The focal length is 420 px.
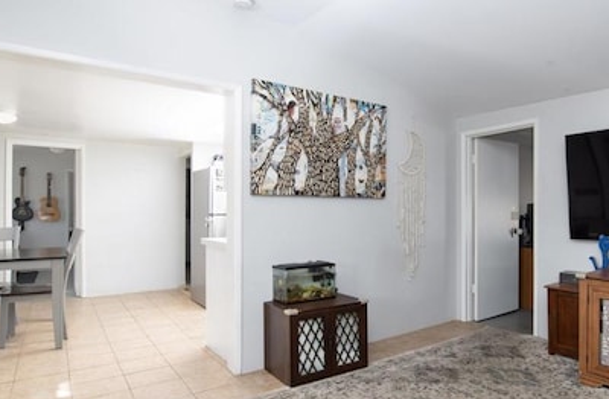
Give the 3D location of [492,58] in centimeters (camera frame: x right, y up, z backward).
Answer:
(146, 108, -313)

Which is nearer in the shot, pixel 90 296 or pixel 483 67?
pixel 483 67

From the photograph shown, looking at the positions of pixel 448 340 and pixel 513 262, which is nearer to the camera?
pixel 448 340

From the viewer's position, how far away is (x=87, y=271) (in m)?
6.33

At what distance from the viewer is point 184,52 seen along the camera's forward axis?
9.97ft

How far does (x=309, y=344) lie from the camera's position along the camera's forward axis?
290 cm

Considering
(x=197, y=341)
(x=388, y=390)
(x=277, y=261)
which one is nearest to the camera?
(x=388, y=390)

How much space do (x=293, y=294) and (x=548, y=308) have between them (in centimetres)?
209

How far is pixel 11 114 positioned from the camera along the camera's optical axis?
4870mm

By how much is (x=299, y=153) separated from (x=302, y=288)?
1042mm

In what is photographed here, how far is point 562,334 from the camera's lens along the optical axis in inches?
121

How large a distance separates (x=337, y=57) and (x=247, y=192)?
1.40 meters

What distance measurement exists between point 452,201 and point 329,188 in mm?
1657

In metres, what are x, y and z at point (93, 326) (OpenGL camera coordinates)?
(-2.14, -1.34, -4.69)

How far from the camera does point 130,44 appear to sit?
2875 millimetres

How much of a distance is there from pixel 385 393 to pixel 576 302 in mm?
1710

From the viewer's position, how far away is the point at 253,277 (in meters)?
3.18

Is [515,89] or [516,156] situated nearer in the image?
[515,89]

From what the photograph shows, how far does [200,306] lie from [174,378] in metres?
2.41

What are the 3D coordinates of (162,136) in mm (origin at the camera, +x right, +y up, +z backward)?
(-1867, 835, -6121)

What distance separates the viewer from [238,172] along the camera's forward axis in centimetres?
315

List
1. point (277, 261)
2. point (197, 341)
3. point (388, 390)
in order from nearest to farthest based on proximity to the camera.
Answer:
point (388, 390), point (277, 261), point (197, 341)

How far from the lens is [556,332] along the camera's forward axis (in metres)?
3.11
